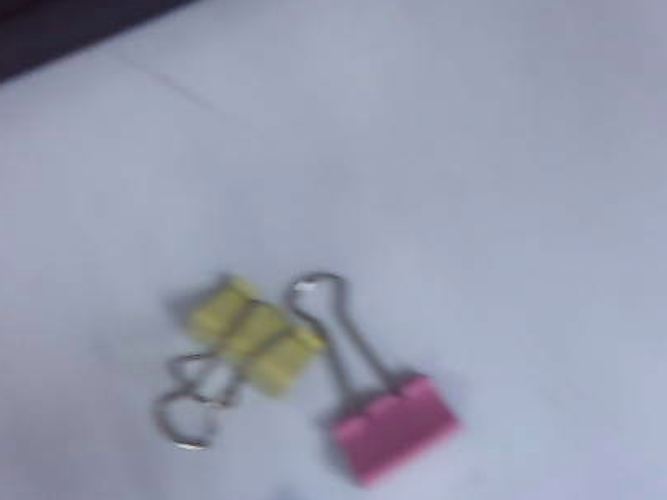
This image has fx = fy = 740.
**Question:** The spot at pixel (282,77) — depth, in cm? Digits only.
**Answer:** 18.1

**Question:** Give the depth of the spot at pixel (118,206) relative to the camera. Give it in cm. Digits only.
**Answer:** 17.3

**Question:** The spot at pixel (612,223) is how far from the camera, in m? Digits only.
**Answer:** 0.179

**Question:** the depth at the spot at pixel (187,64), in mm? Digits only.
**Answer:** 180

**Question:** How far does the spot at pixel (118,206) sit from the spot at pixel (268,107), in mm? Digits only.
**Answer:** 41

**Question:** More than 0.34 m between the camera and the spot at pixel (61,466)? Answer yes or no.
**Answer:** No.

